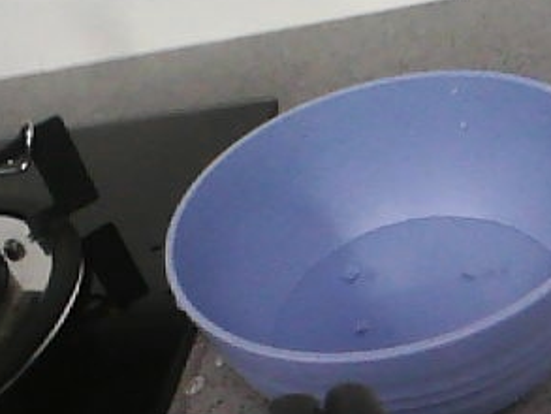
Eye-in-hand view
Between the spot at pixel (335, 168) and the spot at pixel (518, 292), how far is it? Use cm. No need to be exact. 9 cm
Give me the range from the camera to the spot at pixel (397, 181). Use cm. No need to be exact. 36 cm
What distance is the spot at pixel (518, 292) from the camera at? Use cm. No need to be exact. 33 cm
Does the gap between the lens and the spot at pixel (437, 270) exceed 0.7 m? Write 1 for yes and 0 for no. 0
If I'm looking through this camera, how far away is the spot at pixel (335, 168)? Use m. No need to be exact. 0.36 m
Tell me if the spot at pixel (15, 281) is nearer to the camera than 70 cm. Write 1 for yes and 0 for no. 1
